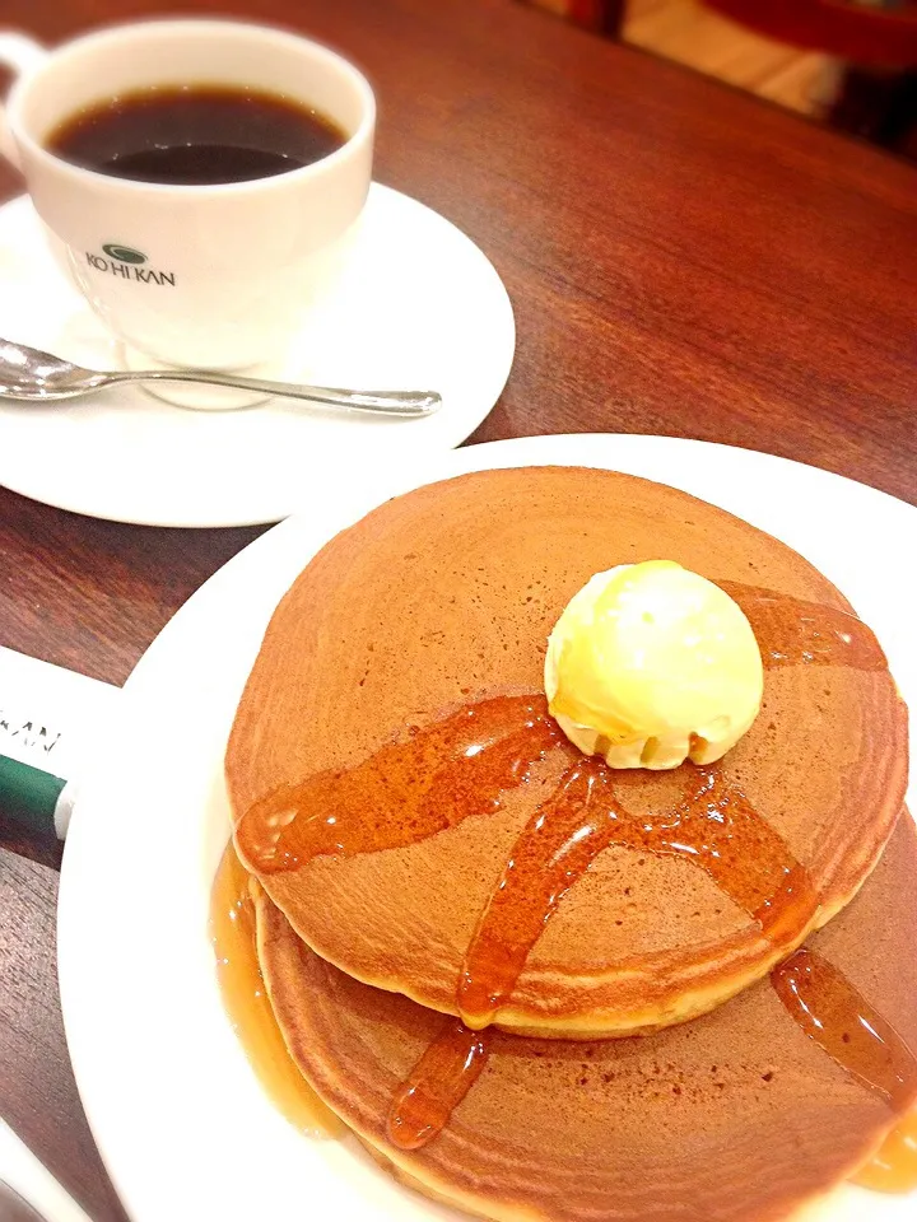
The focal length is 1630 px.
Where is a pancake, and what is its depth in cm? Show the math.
Pixel: (476, 763)
Edge pixels: (237, 722), (899, 808)
Size in the image = √((899 - 237)² + (808 - 722)²) = 668 px
Real size ≈ 13.2 cm
Depth = focal length × real size / size in the image = 1630 × 13.2 / 668 = 32.2 cm
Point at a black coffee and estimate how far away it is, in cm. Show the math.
Pixel: (195, 136)
Edge pixels: (45, 141), (343, 134)
Size in the image = √((343 - 45)² + (141 - 134)²) = 298 px
Real size ≈ 7.5 cm
Depth = focal length × real size / size in the image = 1630 × 7.5 / 298 = 41.0 cm
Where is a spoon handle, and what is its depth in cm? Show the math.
Pixel: (302, 392)
Edge pixels: (108, 374), (440, 405)
Size in the image = √((440 - 108)² + (405 - 374)²) = 333 px
Real size ≈ 8.3 cm
Depth = focal length × real size / size in the image = 1630 × 8.3 / 333 = 40.6 cm
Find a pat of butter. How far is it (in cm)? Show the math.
Pixel: (652, 667)
Edge pixels: (548, 644), (762, 693)
Size in the image = √((762 - 548)² + (693 - 644)²) = 220 px
Real size ≈ 4.2 cm
Depth = focal length × real size / size in the image = 1630 × 4.2 / 220 = 31.1 cm
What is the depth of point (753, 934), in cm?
30.5
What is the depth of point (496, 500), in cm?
37.0
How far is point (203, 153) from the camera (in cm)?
41.0
